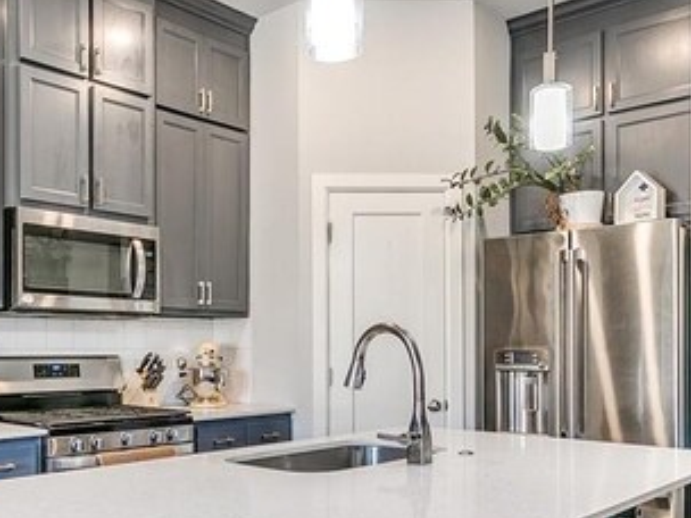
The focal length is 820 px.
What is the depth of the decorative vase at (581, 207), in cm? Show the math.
Endpoints: (559, 208), (603, 208)
Actual size ≈ 21.1 cm
Apparent size = 603 − 559 = 44 px
Depth = focal length × actual size / apparent size = 820 × 21.1 / 44 = 393.2 cm
